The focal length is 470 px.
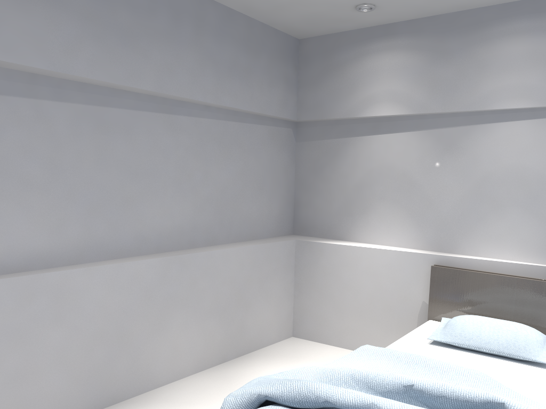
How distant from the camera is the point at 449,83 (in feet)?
11.9

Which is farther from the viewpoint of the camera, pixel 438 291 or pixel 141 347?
pixel 438 291

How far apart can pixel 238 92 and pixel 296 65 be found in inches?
35.4

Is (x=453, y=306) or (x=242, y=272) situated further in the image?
(x=242, y=272)

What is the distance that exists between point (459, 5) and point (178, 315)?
3019mm

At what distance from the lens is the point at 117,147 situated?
3046 millimetres

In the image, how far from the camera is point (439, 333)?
3064 millimetres

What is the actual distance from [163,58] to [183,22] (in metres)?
0.32

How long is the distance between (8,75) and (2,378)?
1597 mm

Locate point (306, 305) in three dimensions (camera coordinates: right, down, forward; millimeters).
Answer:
(305, 914, 4255)

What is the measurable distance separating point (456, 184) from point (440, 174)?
0.14 m

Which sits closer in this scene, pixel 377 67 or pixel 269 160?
pixel 377 67

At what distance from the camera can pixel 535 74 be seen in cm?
328

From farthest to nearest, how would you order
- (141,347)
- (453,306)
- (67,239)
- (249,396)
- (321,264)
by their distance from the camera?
(321,264) > (453,306) > (141,347) > (67,239) > (249,396)

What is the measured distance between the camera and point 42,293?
2607 mm

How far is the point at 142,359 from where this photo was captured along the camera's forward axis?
10.2 ft

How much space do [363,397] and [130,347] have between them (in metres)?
1.72

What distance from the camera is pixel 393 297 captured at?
3841 millimetres

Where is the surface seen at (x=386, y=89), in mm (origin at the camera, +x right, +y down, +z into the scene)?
(942, -951, 3914)

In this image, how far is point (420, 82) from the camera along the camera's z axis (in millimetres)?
3748

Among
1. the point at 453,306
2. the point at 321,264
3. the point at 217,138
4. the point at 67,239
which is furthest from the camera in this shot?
the point at 321,264

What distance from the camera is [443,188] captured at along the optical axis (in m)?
3.74

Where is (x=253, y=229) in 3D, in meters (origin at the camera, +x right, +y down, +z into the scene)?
(-0.18, 0.22, 4.16)
